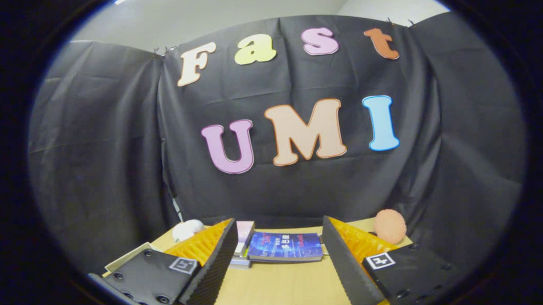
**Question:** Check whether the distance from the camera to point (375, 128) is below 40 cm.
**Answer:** no

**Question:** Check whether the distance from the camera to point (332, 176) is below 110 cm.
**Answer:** yes

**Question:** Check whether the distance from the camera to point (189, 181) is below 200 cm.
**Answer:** yes

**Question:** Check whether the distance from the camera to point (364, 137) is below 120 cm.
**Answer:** yes

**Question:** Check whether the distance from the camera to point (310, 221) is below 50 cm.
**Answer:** no

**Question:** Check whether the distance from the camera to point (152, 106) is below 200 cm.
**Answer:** yes

